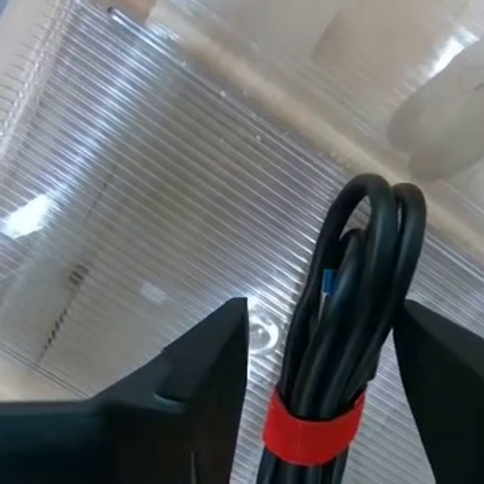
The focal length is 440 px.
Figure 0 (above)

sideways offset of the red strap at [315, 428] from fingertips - 0.5 cm to the left
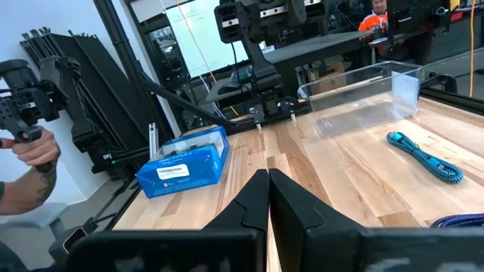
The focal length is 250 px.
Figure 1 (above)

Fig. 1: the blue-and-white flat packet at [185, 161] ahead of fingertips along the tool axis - 35.3 cm
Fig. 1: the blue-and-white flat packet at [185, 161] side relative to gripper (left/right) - Left
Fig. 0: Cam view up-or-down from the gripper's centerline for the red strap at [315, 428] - Down
